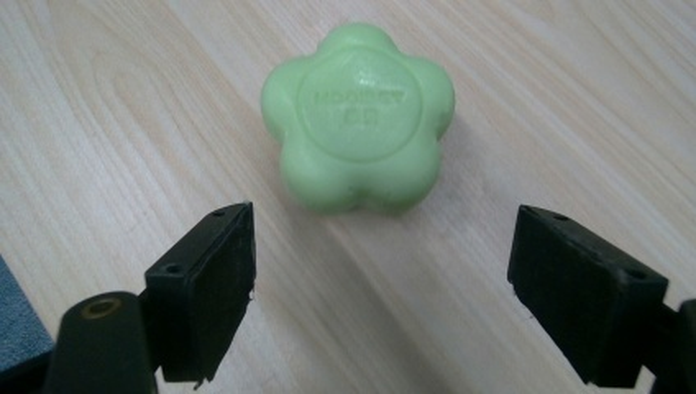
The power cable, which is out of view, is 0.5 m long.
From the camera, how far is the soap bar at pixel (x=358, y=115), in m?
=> 0.109
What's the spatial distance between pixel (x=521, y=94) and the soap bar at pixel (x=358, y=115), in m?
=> 0.083
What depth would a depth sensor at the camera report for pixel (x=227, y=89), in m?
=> 0.149
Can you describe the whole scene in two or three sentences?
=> A light green, flower-shaped object with raised lettering on its round centre sits on a pale wood-grain surface. Two black gripper jaws reach in from the lower left and lower right. A small patch of blue shows at the left edge.
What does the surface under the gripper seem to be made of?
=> It seems to be made of pale wood or a wood-effect laminate.
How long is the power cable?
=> 0.5 m
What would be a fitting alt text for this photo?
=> A green flower-shaped object on a wood-grain surface, seen between two black gripper jaws.
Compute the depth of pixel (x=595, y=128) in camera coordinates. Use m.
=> 0.147
